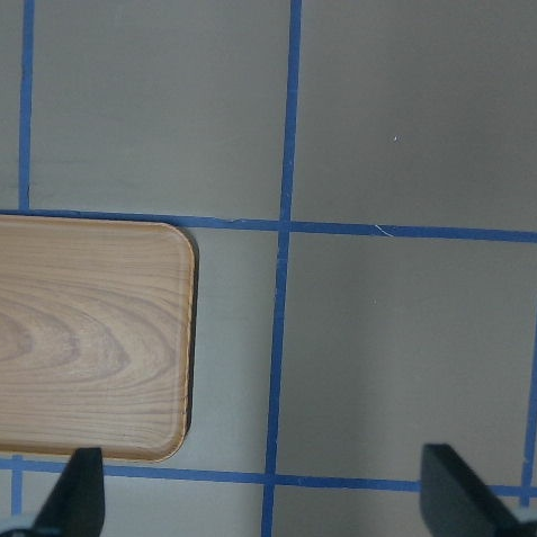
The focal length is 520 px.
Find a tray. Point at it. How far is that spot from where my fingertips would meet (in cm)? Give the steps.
Where the fingertips would meet: pixel (258, 459), depth ≈ 16.0 cm
Tray: pixel (20, 332), depth ≈ 49.6 cm
Ahead = object depth - fingertip depth = 49.6 - 16.0 = 33.6 cm
Right of the fingertips ≈ -20.0 cm
Down from the fingertips ≈ 0.0 cm
Total distance = sqrt(ahead^2 + right^2 + down^2) = sqrt(33.6^2 + (-20.0)^2 + 0.0^2) = 39.1 cm
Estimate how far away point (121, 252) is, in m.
0.490
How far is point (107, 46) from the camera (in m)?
0.480
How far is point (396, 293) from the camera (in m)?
0.488
